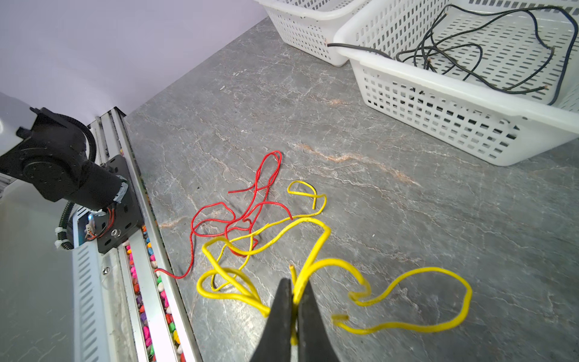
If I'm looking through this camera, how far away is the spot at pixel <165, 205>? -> 332 mm.
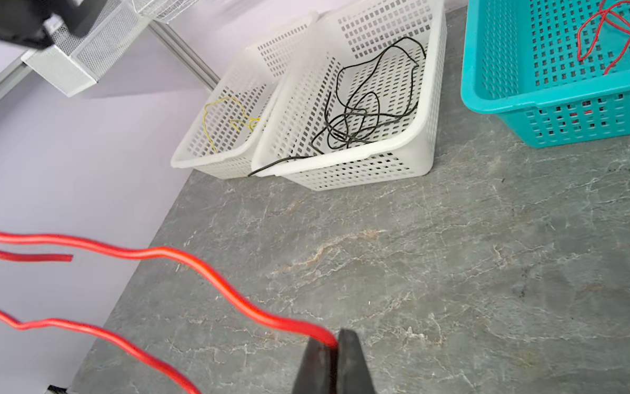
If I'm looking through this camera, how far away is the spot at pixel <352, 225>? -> 471 mm.
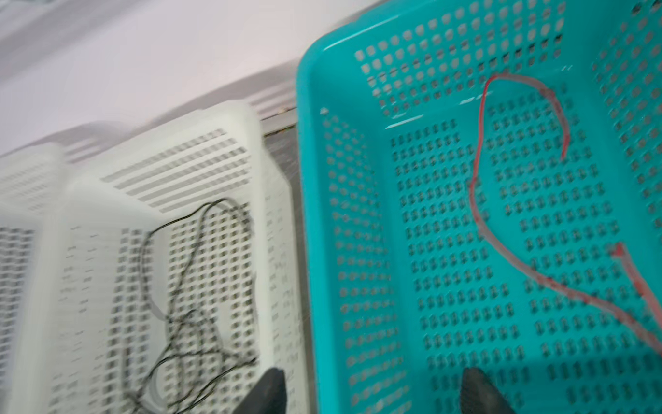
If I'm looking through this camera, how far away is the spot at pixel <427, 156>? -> 308 mm.
